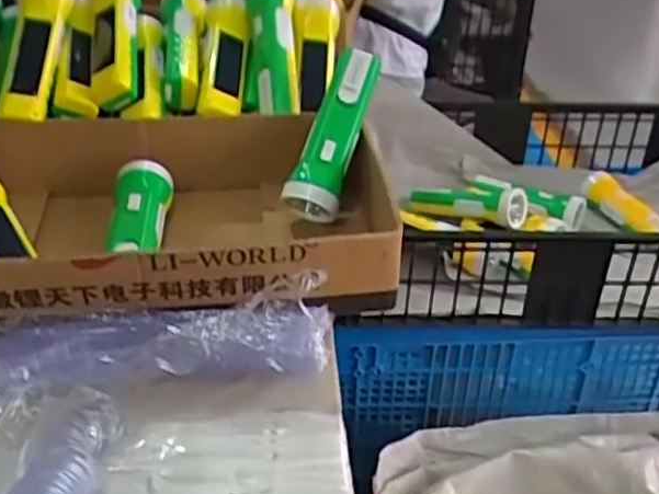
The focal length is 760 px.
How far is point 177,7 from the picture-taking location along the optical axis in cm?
80.4

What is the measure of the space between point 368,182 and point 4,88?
351 mm

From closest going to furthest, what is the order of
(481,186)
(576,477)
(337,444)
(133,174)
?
(337,444)
(133,174)
(576,477)
(481,186)

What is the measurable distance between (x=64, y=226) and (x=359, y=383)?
1.364 feet

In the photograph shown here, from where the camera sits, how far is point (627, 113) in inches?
46.05

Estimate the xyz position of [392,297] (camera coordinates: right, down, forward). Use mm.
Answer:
(51, 41, 620)

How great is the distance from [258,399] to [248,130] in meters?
0.29

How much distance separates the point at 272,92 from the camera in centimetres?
75.9

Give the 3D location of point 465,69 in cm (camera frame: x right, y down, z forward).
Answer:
(36.6, -47.8, 204.4)

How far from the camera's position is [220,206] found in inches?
28.61

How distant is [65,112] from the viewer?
0.73 meters

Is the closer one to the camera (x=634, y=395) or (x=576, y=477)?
(x=576, y=477)

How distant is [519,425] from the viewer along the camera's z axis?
913mm

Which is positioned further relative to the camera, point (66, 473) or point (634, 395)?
point (634, 395)

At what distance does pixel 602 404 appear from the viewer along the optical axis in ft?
3.29

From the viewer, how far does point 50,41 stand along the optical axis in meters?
0.74

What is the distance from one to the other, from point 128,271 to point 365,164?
0.781 feet

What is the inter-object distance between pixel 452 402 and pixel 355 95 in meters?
0.49

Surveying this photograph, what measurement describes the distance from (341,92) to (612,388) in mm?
570

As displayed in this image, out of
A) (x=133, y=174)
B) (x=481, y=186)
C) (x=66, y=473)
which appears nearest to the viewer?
(x=66, y=473)

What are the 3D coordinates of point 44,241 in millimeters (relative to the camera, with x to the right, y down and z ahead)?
(-283, -5, 753)

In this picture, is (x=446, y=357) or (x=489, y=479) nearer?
(x=489, y=479)

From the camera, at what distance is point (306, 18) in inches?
30.09
